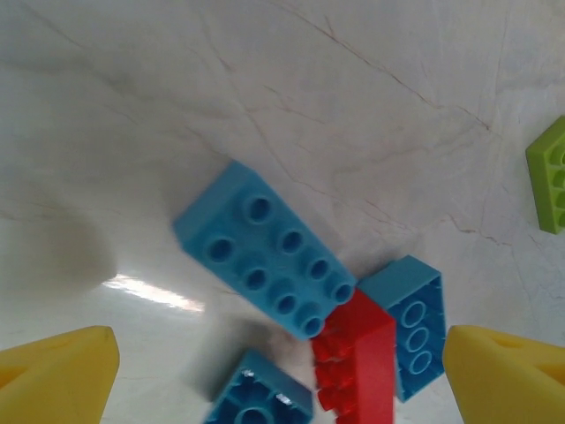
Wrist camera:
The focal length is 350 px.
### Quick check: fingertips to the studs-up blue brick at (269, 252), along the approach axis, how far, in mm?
27 mm

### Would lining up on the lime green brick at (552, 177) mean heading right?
yes

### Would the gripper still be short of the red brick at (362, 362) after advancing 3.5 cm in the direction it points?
no

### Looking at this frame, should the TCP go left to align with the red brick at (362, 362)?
no

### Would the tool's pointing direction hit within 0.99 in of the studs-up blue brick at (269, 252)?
yes

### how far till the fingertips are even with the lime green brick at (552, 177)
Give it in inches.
4.2 in

